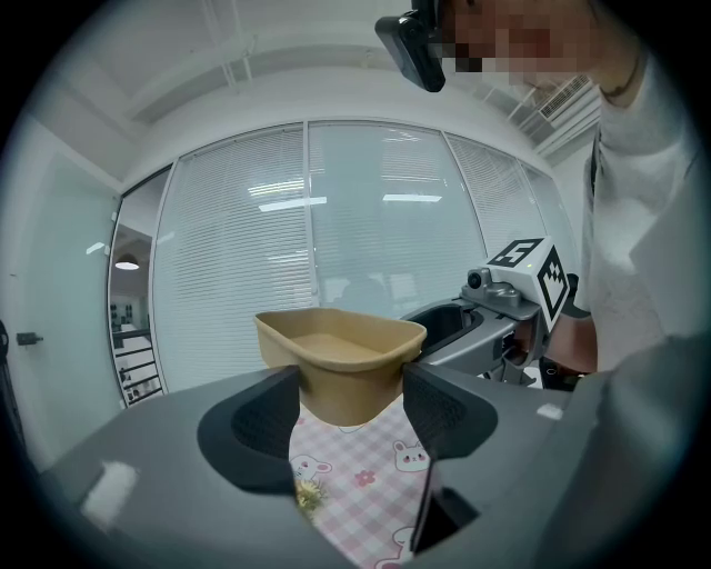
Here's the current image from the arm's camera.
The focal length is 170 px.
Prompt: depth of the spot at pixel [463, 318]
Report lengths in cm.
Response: The depth is 16.7 cm.

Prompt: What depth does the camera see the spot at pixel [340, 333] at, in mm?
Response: I'd say 169 mm.

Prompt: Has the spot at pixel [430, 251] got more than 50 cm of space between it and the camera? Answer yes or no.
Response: Yes

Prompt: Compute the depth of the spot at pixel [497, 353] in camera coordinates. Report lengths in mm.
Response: Roughly 96 mm.

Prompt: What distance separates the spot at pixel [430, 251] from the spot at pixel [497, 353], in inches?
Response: roughly 34.3 in

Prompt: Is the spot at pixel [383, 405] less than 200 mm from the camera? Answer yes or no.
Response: Yes

